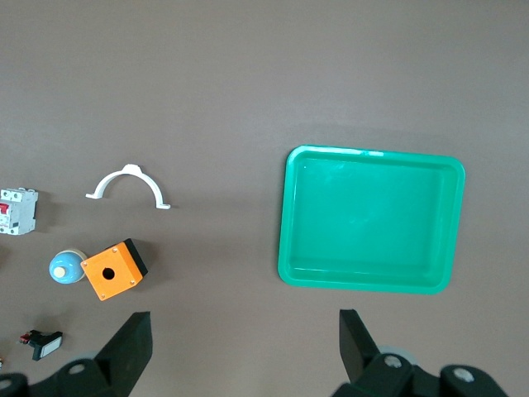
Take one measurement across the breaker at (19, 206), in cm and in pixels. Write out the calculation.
True size ~ 8.1 cm
Edge pixels: (19, 188), (19, 234)
Apparent size = 234 - 188 = 46 px
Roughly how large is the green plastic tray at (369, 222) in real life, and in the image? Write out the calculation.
True size ~ 33.1 cm
Edge pixels: (283, 213), (457, 228)
Apparent size = sqrt((457 - 283)**2 + (228 - 213)**2) = 175 px
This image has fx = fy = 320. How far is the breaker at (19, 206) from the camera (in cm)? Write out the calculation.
Depth = focal length * true size / apparent size = 320 * 8.1 / 46 = 56.3 cm
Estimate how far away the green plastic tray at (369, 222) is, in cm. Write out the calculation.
Depth = focal length * true size / apparent size = 320 * 33.1 / 175 = 60.5 cm
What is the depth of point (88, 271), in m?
0.551
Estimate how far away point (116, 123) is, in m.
0.585
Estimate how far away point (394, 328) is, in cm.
64.6
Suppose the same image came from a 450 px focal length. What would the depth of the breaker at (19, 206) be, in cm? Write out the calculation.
Depth = focal length * true size / apparent size = 450 * 8.1 / 46 = 79.2 cm
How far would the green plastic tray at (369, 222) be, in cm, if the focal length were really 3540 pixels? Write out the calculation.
Depth = focal length * true size / apparent size = 3540 * 33.1 / 175 = 669.6 cm
